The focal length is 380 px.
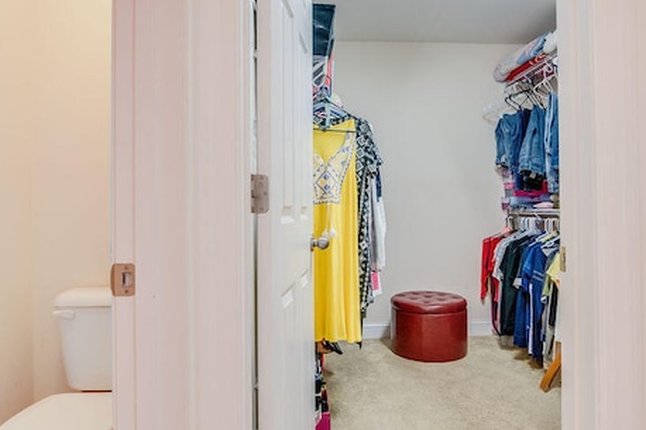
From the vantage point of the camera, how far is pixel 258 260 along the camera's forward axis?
854mm

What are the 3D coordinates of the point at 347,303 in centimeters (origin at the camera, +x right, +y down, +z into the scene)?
(13, 49, 206)

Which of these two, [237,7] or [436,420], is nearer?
[237,7]

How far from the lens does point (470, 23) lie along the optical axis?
285 cm

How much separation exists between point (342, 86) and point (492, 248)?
1822mm

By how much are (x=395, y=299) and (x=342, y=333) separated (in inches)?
37.7

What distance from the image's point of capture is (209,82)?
750 mm

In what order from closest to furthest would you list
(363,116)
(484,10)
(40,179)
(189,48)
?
(189,48), (40,179), (484,10), (363,116)

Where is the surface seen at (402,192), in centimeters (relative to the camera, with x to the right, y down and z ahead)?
(68, -19, 323)

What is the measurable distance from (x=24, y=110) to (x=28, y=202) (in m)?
0.36

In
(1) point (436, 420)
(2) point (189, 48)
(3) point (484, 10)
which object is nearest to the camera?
(2) point (189, 48)

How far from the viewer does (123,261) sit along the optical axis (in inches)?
27.7

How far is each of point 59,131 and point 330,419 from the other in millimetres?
1789

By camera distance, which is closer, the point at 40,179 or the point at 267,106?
the point at 267,106

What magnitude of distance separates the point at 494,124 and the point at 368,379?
234 cm

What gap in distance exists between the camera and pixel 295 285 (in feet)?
3.76

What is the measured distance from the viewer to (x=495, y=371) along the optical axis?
8.09ft

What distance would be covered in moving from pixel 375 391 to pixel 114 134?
202cm

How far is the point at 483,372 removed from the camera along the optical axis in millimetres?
2437

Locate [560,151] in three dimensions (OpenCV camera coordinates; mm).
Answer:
(575, -153, 914)

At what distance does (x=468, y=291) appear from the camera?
323cm

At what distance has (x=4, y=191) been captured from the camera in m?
1.41
